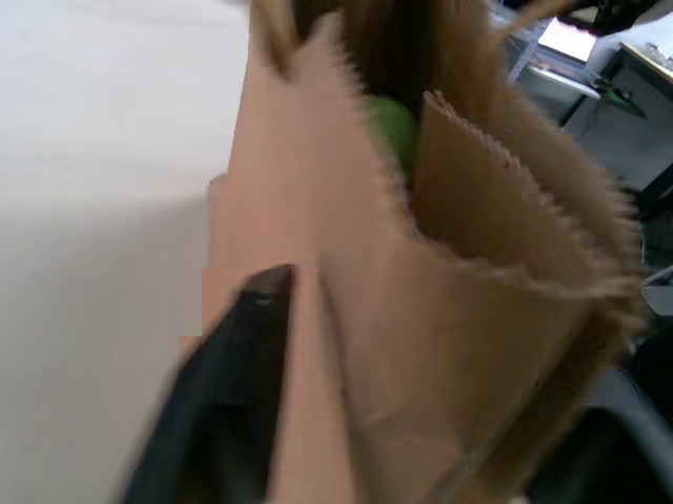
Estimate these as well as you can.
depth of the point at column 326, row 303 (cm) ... 8.3
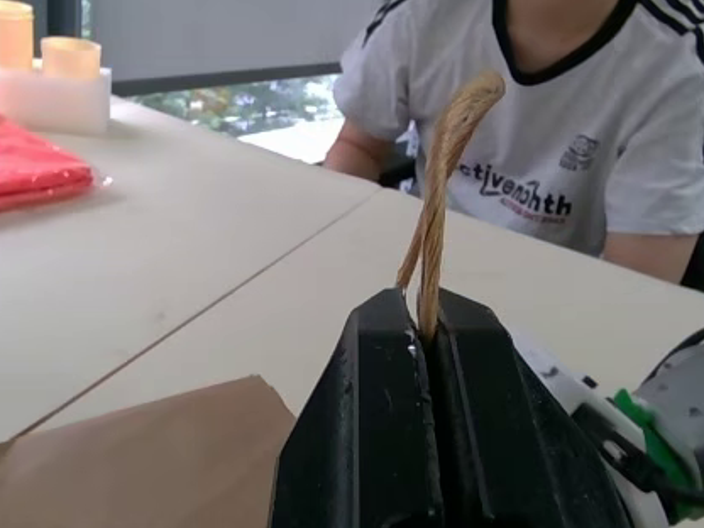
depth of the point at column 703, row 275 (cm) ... 77.6
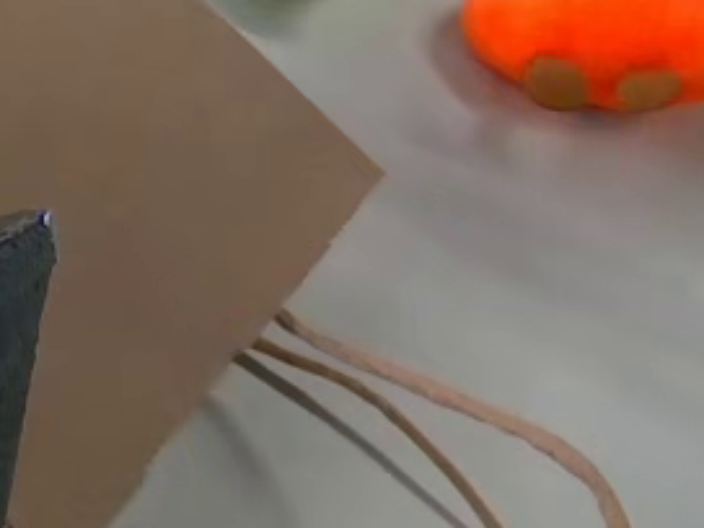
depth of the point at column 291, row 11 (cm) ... 35.5
